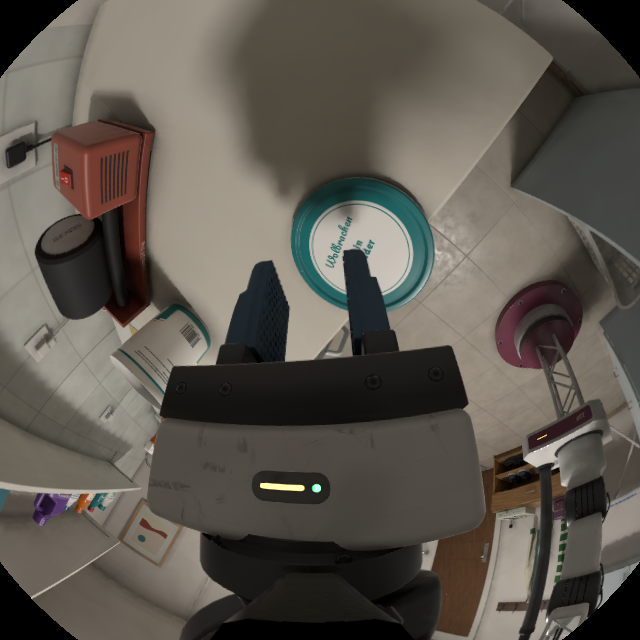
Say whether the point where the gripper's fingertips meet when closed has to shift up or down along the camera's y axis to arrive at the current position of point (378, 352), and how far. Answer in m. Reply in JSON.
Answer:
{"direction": "down", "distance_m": 0.031}

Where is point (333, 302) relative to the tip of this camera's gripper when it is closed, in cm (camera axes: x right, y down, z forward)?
(1.5, 0.6, 7.6)

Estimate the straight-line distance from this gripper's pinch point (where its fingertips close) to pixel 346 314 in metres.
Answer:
0.096

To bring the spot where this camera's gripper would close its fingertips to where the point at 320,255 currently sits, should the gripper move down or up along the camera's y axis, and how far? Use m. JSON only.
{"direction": "up", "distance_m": 0.029}

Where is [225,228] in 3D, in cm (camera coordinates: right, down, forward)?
(-8.9, -8.6, 20.5)

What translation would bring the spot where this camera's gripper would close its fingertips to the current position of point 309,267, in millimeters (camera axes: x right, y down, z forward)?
(-5, -22, 64)

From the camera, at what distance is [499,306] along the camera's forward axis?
960mm

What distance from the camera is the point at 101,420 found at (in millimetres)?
719

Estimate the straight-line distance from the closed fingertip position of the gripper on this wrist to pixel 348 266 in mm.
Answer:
30

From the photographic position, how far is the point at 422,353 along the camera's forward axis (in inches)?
2.55

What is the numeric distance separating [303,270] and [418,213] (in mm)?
101

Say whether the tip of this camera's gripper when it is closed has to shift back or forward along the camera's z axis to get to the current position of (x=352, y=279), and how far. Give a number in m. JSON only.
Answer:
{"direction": "back", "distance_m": 0.031}

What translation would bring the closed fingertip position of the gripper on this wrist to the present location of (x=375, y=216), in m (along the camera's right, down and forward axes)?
(0.041, -0.049, 0.020)

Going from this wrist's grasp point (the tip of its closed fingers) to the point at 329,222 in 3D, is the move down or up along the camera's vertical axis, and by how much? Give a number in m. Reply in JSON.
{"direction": "up", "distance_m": 0.049}

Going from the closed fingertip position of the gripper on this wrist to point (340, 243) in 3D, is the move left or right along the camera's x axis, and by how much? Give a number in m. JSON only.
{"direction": "right", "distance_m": 0.019}

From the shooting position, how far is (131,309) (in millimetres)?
307

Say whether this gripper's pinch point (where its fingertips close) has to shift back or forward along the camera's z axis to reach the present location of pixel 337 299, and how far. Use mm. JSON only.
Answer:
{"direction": "forward", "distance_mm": 75}

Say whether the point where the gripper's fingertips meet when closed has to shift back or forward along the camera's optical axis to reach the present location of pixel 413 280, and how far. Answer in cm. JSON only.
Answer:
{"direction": "forward", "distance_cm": 3.9}

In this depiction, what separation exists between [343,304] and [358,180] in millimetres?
102

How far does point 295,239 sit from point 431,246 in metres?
0.101
